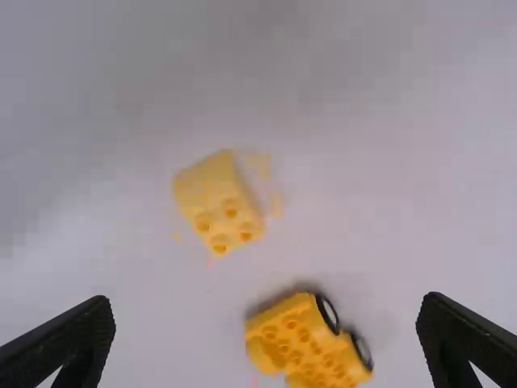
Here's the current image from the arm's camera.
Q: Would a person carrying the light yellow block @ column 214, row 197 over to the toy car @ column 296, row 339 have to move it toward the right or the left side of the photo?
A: right
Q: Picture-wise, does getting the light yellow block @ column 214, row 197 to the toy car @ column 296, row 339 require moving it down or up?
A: down
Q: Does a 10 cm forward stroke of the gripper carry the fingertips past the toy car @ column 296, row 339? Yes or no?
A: yes
